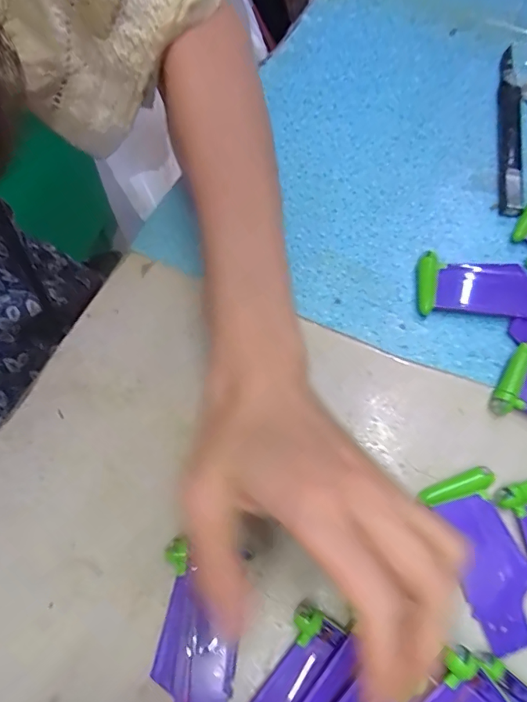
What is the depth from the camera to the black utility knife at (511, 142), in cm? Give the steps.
Edges: (508, 47), (511, 216)
Actual size across the view ≈ 12.6 cm
Size in pixels = √((511 − 508)² + (216 − 47)²) = 169 px
Focal length ≈ 470 px
Distance = focal length × actual size / size in pixels = 470 × 12.6 / 169 = 35.0 cm
